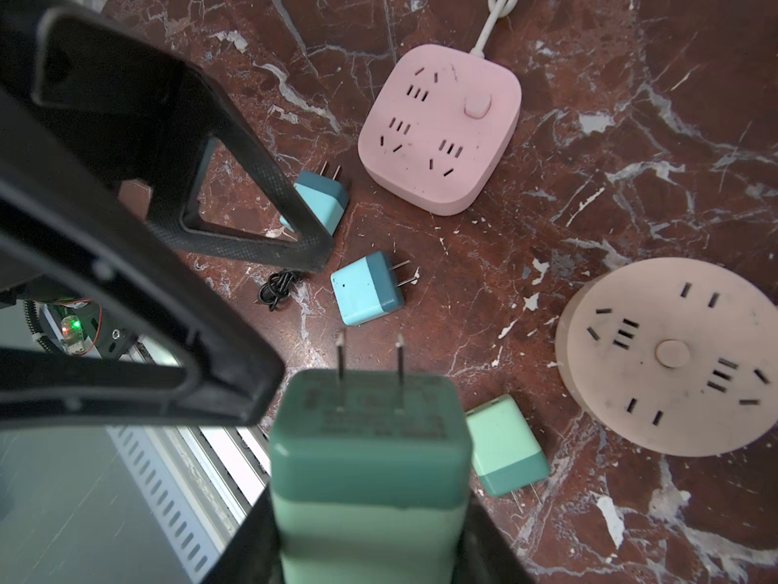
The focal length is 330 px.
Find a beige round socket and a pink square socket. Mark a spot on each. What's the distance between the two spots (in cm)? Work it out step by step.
Beige round socket: at (678, 354), depth ≈ 17.8 cm
Pink square socket: at (441, 122), depth ≈ 23.1 cm
Gap in the image plane ≈ 18.4 cm
Depth gap = 23.1 − 17.8 = 5.3 cm
Total distance = √(gap in the image plane² + depth gap²) = √(18.4² + 5.3²) = 19.1 cm
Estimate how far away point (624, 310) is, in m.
0.189
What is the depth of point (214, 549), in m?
0.286
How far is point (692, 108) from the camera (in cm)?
21.2
